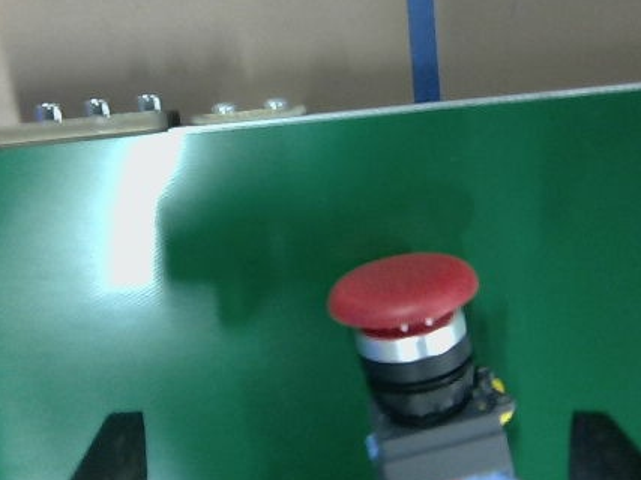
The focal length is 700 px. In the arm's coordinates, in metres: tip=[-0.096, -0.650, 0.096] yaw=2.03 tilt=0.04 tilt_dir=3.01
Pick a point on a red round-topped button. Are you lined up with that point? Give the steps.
Red round-topped button: at (424, 368)
Where the gripper would land: (351, 363)
Gap right in the image ≈ 0.019 m
Gap up in the image ≈ 0.003 m
Image right, in the arm's axes = (cos(yaw), sin(yaw)) = (cos(2.03), sin(2.03)) = (-0.443, 0.896)
Image up, in the arm's axes = (-sin(yaw), cos(yaw)) = (-0.896, -0.443)
Move = gap right · image right + gap up · image up = 0.019 · (-0.443, 0.896) + 0.003 · (-0.896, -0.443) = (-0.011, 0.016) m
New position = tip + move = (-0.096, -0.650) + (-0.011, 0.016) = (-0.107, -0.634) m
Length of the move = √((-0.011)² + 0.016²) = 0.019 m
Lined up (within 0.02 m)? 0.019 < 0.02, so yes
